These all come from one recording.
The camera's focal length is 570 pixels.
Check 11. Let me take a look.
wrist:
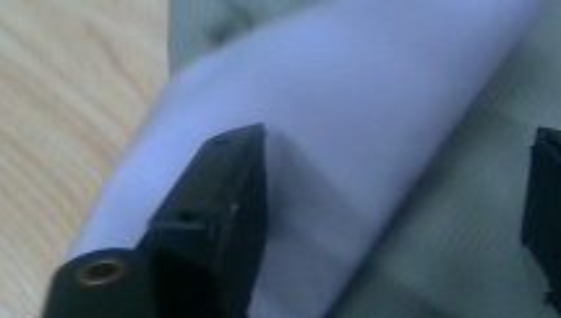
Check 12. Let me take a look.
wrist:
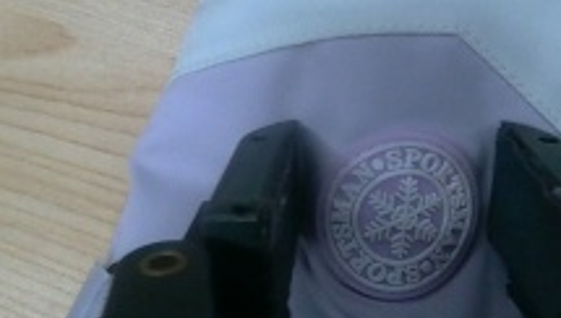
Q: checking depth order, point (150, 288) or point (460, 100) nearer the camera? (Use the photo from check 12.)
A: Between point (150, 288) and point (460, 100), the one more in the foreground is point (150, 288).
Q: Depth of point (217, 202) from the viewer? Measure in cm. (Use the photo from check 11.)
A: Along the camera's viewing axis, point (217, 202) is 7.1 centimetres out.
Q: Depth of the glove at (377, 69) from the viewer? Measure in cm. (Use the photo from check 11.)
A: The distance between the lens and the glove at (377, 69) is 9.2 centimetres.
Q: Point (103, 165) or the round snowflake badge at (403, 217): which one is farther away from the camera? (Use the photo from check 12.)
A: Comparing the round snowflake badge at (403, 217) and point (103, 165), the more distant object is point (103, 165).
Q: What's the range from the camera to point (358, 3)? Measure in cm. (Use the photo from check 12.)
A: Relative to the camera, point (358, 3) sits at a depth of 10.7 centimetres.
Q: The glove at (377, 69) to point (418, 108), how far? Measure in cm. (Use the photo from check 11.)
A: The vector from the glove at (377, 69) to point (418, 108) has a length of 1.0 centimetres.
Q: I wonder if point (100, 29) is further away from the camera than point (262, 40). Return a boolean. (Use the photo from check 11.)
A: True
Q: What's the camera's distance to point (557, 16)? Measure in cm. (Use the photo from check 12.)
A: Point (557, 16) sits 10.0 centimetres from the camera.
